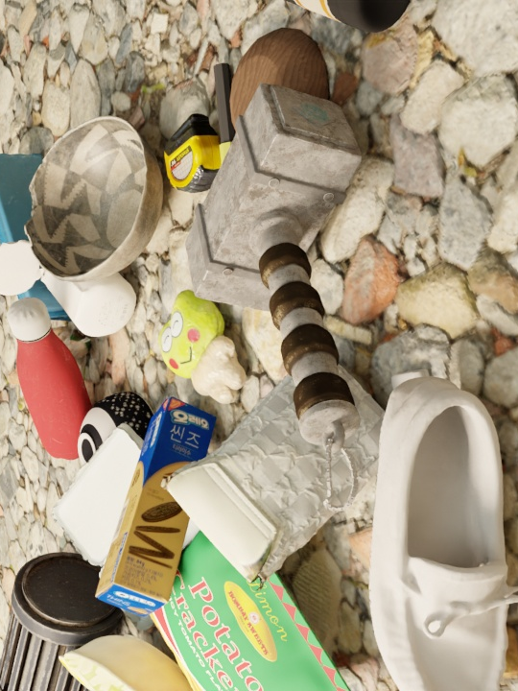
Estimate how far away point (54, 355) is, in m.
1.071
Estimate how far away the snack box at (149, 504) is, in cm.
85.2
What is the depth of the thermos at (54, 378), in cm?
102.9
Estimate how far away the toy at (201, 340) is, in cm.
87.0
